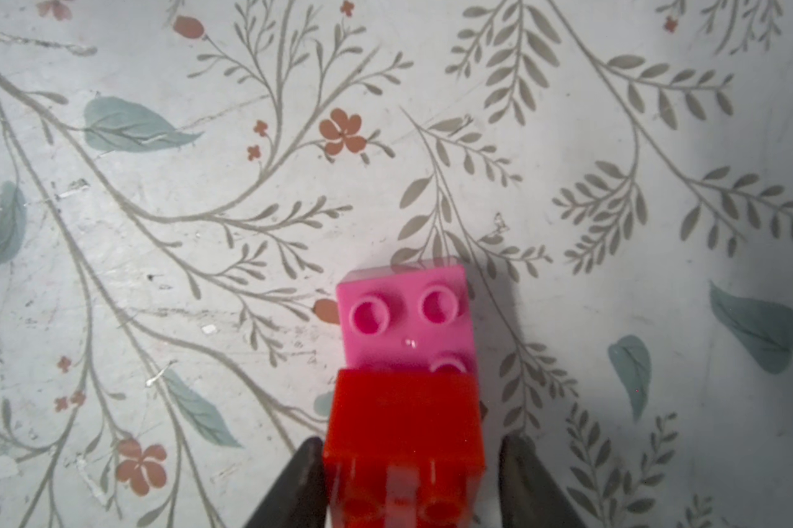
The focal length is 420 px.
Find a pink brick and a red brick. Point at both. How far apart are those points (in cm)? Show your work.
Pink brick: at (406, 312), depth ~ 10.1 cm
Red brick: at (406, 427), depth ~ 8.6 cm
Offset across the image ~ 1.9 cm
Depth offset = 10.1 - 8.6 = 1.5 cm
Total distance = sqrt(offset across the image**2 + depth offset**2) = sqrt(1.9**2 + 1.5**2) = 2.4 cm
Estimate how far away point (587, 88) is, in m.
0.120
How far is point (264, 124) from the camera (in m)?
0.119
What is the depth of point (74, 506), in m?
0.121
